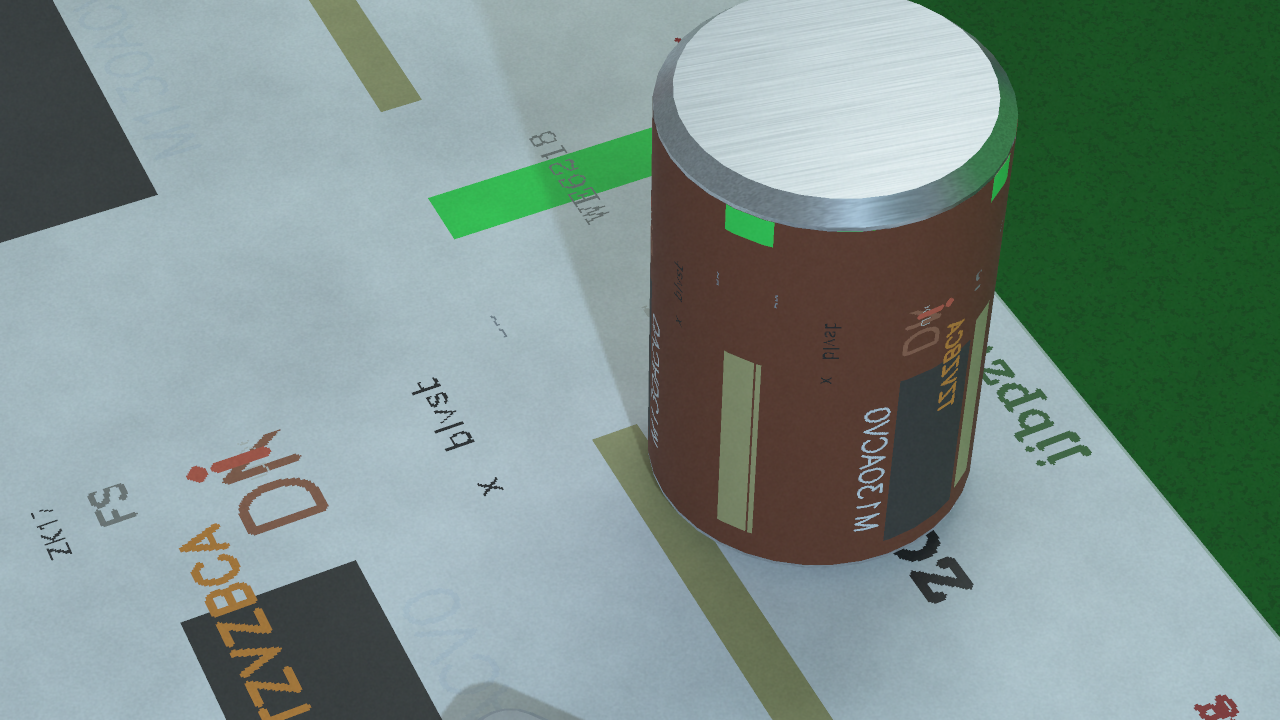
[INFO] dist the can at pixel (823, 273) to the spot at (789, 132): 0.03 m
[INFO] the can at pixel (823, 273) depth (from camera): 0.54 m
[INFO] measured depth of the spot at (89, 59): 0.73 m
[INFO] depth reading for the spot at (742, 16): 0.57 m
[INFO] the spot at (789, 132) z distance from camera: 0.55 m
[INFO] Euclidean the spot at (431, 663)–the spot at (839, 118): 0.15 m
